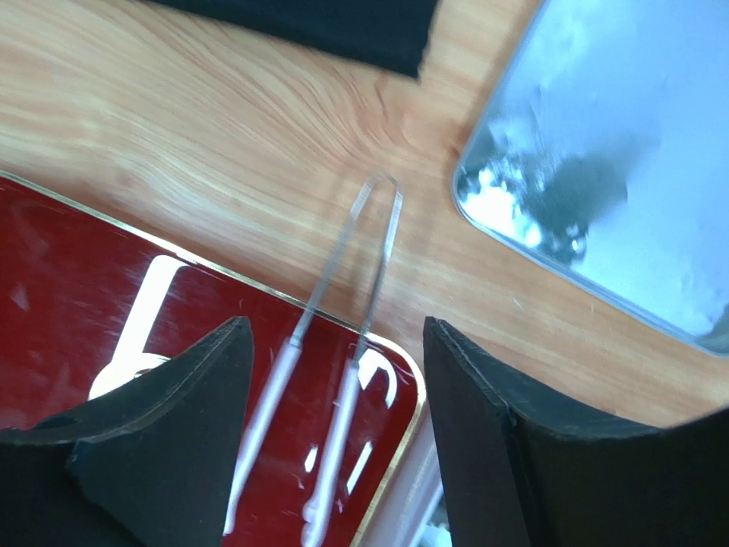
Operator: Along the viewing direction, how far away is the spot at pixel (273, 333)? [cm] Answer in JSON.
Robot: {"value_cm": 24.0}
Operator: How far off is the spot at pixel (291, 317) from whoever took this picture? [cm] Answer in JSON.
Robot: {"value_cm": 24.0}
Operator: How far does the spot at pixel (311, 513) lie from the point of view of this shot? [cm] Answer in JSON.
Robot: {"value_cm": 25.1}
Operator: How far away from the viewer does the spot at pixel (254, 264) sit? [cm] Answer in JSON.
Robot: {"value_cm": 23.7}
Operator: How far off is the spot at pixel (300, 488) from whoever took this picture? [cm] Answer in JSON.
Robot: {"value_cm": 24.9}
Operator: How far from the spot at pixel (300, 488) is the spot at pixel (254, 264)? [cm] Answer in JSON.
Robot: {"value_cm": 11.8}
Operator: 50 cm: is the spot at pixel (652, 201) farther than that from the camera? Answer in JSON.
Robot: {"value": false}
Operator: Estimate the camera's range to the spot at pixel (525, 447). [cm] Answer in JSON.
Robot: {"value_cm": 6.6}
